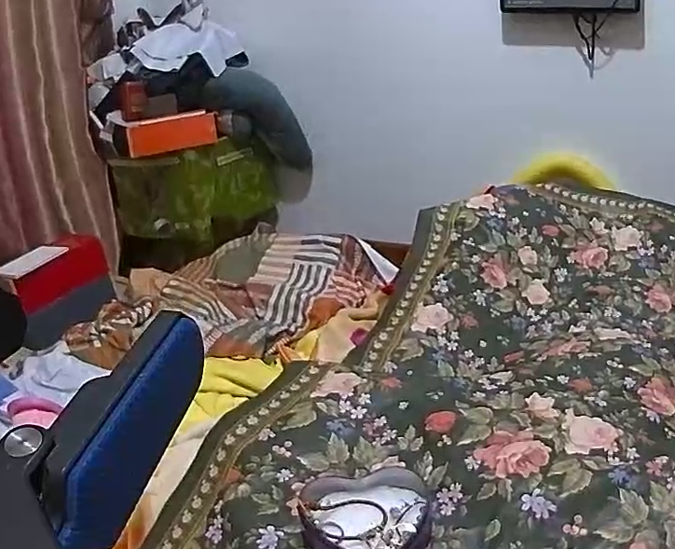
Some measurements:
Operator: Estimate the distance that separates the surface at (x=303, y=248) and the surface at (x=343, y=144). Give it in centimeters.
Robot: 69.0 cm.
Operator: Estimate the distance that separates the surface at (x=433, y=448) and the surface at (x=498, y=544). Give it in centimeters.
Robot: 11.3 cm.
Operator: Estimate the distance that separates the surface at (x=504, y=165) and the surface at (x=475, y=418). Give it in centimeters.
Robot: 133.4 cm.
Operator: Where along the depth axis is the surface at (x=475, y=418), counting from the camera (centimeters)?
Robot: 50.7 cm.
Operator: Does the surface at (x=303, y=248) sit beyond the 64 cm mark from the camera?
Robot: Yes.
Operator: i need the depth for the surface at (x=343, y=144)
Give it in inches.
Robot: 76.1 in.
